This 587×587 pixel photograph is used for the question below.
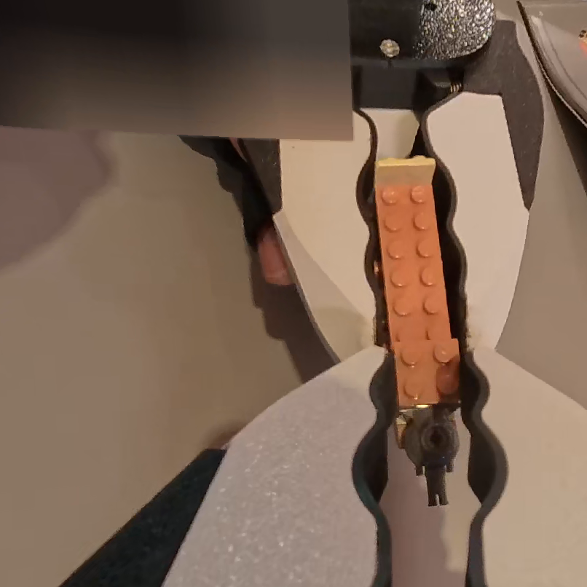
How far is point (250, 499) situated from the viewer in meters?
0.085

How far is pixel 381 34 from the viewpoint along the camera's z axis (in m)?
0.196

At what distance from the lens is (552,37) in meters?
0.363

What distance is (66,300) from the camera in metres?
0.303

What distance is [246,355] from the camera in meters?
0.285

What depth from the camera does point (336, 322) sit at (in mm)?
160

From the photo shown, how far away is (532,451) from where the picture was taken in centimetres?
8.6

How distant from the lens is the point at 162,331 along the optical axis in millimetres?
293

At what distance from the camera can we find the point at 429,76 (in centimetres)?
19.3
